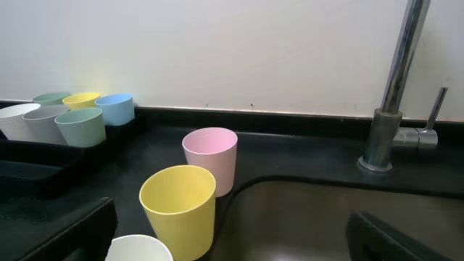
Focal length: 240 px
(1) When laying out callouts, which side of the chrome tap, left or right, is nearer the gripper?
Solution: left
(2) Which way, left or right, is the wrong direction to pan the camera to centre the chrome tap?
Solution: left
